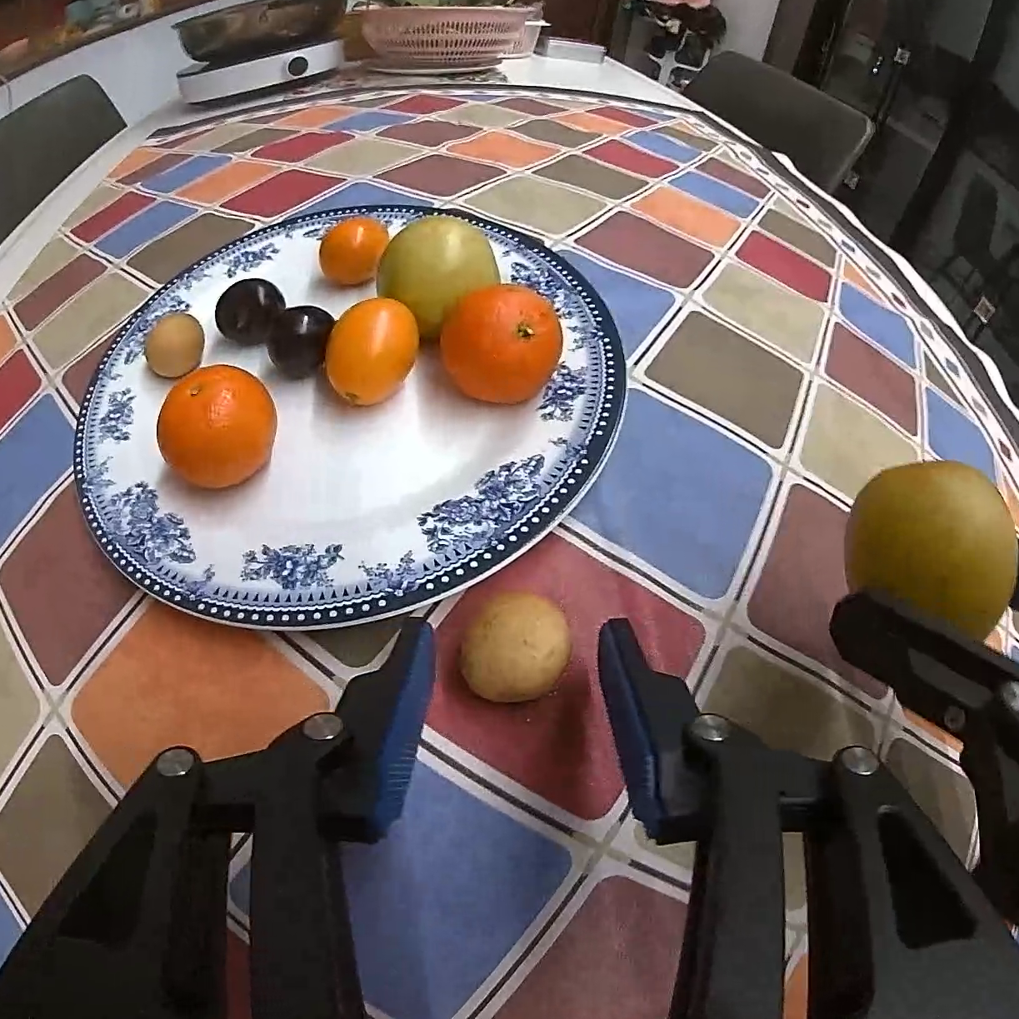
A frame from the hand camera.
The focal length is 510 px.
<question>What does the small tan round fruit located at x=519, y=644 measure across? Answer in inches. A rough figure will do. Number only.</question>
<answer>1</answer>
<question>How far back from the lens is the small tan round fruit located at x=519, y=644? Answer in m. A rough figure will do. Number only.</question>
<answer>0.11</answer>
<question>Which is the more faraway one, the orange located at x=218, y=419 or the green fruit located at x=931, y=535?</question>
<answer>orange</answer>
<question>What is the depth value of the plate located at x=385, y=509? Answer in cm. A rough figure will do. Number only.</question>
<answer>15</answer>
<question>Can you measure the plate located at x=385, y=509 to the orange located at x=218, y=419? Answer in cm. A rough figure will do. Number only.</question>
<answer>6</answer>
